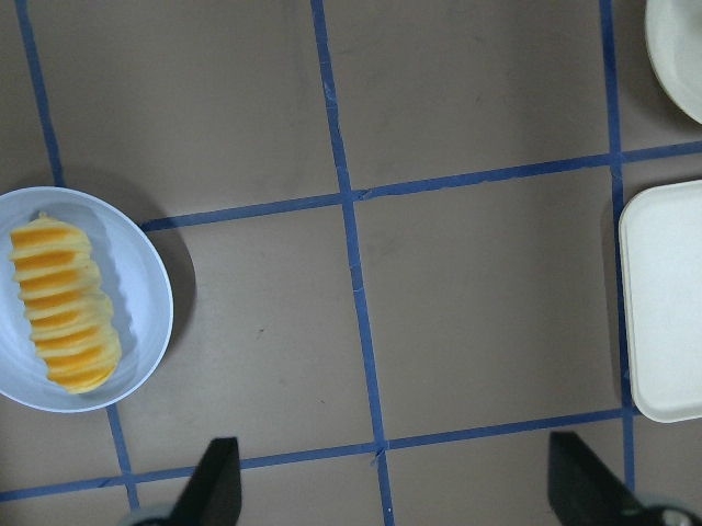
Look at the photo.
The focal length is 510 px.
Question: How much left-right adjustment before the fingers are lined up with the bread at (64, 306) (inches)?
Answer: 9.9in to the left

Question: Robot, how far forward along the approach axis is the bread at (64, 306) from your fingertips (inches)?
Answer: around 10.2in

